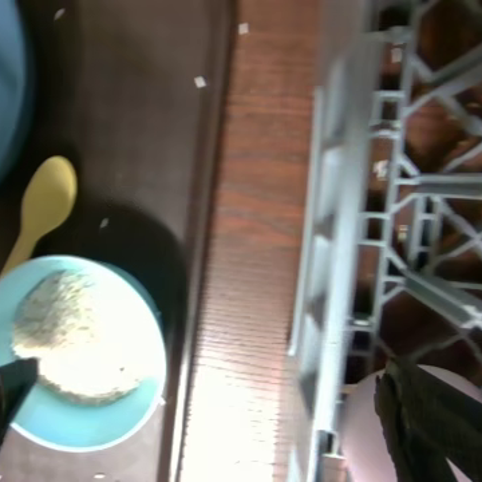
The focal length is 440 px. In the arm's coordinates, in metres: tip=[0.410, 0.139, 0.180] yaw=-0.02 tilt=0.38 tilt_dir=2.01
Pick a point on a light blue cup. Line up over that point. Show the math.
Light blue cup: pixel (71, 427)
Where the gripper would land: (234, 268)
Offset right in the picture ≈ -0.100 m
Offset up in the picture ≈ -0.102 m
Picture right, in the arm's axes = (cos(yaw), sin(yaw)) = (cos(-0.02), sin(-0.02)) = (1.000, -0.020)
Picture up, in the arm's axes = (-sin(yaw), cos(yaw)) = (0.020, 1.000)
Move = offset right · picture right + offset up · picture up = -0.100 · (1.000, -0.020) + (-0.102) · (0.020, 1.000) = (-0.102, -0.100) m
New position = tip + move = (0.410, 0.139) + (-0.102, -0.100) = (0.308, 0.039) m
Length of the move = √((-0.102)² + (-0.100)²) = 0.143 m
Lined up before the move (within 0.02 m)? 0.143 ≥ 0.02, so no
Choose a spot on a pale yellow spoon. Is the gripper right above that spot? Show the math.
Pale yellow spoon: pixel (50, 192)
Where the gripper would land: (234, 268)
Offset right in the picture ≈ -0.120 m
Offset up in the picture ≈ 0.049 m
Picture right, in the arm's axes = (cos(yaw), sin(yaw)) = (cos(-0.02), sin(-0.02)) = (1.000, -0.020)
Picture up, in the arm's axes = (-sin(yaw), cos(yaw)) = (0.020, 1.000)
Move = offset right · picture right + offset up · picture up = -0.120 · (1.000, -0.020) + 0.049 · (0.020, 1.000) = (-0.119, 0.051) m
New position = tip + move = (0.410, 0.139) + (-0.119, 0.051) = (0.291, 0.190) m
Length of the move = √((-0.119)² + 0.051²) = 0.129 m
Lined up (within 0.02 m)? 0.129 ≥ 0.02, so no
